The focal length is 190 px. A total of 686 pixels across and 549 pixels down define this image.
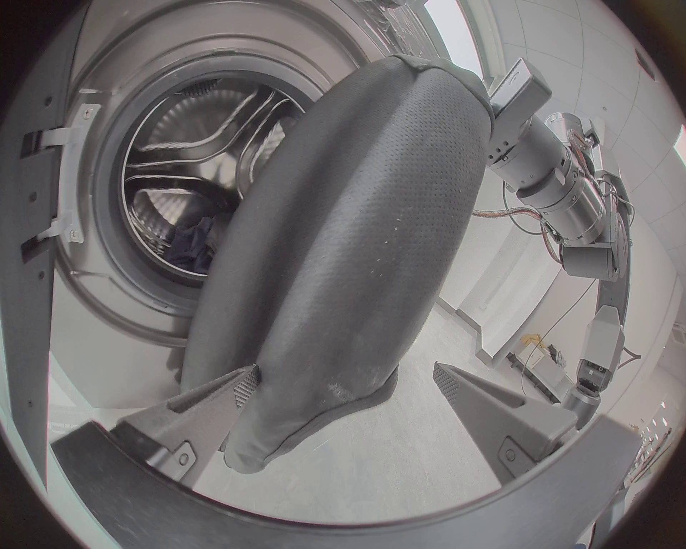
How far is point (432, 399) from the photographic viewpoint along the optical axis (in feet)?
2.332

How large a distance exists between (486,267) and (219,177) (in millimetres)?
2629

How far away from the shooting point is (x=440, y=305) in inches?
87.80

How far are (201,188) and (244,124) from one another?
0.176m

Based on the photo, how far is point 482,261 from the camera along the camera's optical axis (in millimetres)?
1979

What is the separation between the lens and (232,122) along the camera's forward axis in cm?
29.8

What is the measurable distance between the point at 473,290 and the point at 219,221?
2.635m

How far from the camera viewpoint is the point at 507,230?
5.766 feet

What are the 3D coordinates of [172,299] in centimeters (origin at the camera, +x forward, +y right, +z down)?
(18.6, -21.9, 3.3)

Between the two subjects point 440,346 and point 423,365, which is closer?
point 423,365

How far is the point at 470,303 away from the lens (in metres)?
2.126

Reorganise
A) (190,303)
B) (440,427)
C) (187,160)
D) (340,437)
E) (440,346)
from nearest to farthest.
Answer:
(190,303) < (187,160) < (340,437) < (440,427) < (440,346)

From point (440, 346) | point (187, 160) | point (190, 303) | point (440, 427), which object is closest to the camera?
point (190, 303)

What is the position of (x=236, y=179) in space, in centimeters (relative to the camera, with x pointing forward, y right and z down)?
(37.5, -25.2, -22.5)

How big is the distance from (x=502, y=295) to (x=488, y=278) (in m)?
0.280

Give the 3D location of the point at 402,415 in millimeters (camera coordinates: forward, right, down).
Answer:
(576, 226, 532)

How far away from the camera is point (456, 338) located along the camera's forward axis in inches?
59.52

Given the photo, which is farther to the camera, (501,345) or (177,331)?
(501,345)

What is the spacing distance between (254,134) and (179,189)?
213 millimetres

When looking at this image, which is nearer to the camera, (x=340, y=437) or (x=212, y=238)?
(x=212, y=238)

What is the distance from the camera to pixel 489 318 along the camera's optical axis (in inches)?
73.62

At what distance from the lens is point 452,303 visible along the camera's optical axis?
2.220 metres

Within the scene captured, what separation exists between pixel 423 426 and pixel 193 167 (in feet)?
3.517
